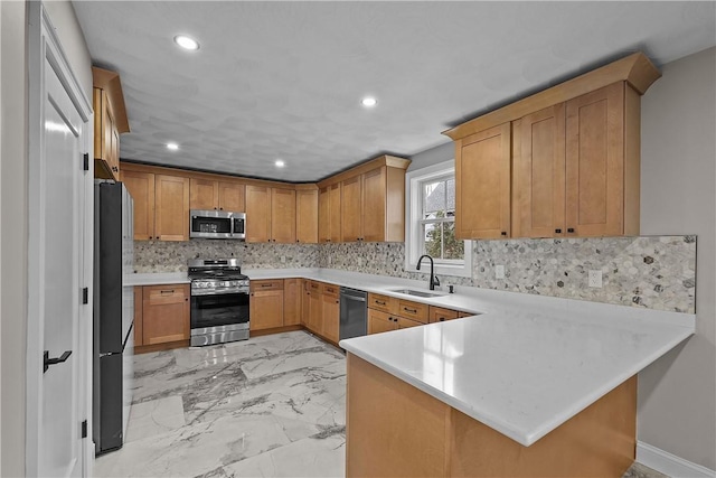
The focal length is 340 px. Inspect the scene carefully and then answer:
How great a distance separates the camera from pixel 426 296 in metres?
3.48

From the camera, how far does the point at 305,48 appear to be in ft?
6.19

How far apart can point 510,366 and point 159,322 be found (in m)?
4.32

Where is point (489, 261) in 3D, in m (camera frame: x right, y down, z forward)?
(1.23, 0.21, 3.15)

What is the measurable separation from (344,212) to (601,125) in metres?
3.30

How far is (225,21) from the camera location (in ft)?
5.47

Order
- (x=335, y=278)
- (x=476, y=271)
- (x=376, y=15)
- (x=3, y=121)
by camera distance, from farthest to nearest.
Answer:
(x=335, y=278)
(x=476, y=271)
(x=376, y=15)
(x=3, y=121)

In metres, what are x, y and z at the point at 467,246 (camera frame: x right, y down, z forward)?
(1.09, 0.08, 3.37)

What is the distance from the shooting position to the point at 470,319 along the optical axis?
217 centimetres

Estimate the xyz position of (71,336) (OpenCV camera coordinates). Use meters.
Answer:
(-1.42, 0.48, 1.67)

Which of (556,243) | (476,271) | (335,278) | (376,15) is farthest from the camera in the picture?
(335,278)

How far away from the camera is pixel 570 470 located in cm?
150

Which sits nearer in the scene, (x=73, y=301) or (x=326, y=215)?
(x=73, y=301)

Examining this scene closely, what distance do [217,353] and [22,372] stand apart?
11.2 feet

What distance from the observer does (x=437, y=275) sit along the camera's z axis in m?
3.70

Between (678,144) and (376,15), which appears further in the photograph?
(678,144)

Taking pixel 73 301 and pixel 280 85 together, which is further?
pixel 280 85

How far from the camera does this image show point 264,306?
504 centimetres

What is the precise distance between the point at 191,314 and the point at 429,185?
11.4 ft

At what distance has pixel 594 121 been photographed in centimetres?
211

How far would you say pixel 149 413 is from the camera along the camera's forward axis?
2.68 metres

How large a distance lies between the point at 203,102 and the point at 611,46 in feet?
8.84

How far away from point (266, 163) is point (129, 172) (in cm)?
174
